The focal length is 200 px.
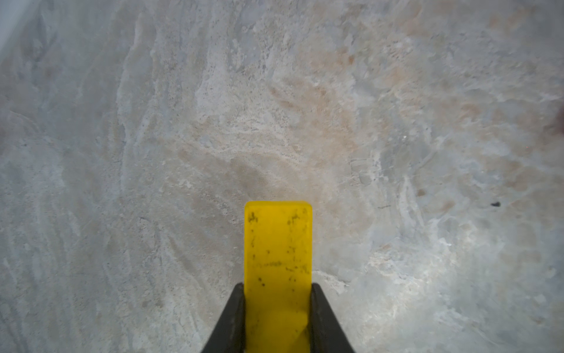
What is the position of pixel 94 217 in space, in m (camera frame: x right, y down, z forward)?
(-0.155, 0.030, 0.166)

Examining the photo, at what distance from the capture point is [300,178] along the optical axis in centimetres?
14.0

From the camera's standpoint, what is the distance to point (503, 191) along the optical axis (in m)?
0.122

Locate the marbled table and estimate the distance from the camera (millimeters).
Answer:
(153, 153), 156 millimeters

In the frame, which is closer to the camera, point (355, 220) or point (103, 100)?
point (355, 220)

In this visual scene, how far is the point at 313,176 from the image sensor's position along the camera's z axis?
13.9 centimetres

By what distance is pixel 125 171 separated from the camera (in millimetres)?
160

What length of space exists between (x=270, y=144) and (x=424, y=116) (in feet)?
0.335

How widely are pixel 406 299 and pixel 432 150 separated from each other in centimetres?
9.3

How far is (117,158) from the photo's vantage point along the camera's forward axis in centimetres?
16.1

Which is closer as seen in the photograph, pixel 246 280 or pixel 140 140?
pixel 246 280

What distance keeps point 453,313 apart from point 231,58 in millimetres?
222

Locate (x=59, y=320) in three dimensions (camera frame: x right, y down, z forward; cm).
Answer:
(-19.3, 11.6, 17.4)

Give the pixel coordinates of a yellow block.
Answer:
(278,244)

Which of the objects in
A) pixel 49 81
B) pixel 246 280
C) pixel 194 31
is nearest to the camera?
pixel 246 280

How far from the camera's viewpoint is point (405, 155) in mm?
130

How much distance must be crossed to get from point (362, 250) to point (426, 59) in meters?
0.124

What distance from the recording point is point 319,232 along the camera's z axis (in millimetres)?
139

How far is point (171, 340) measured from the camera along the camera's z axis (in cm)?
15.8
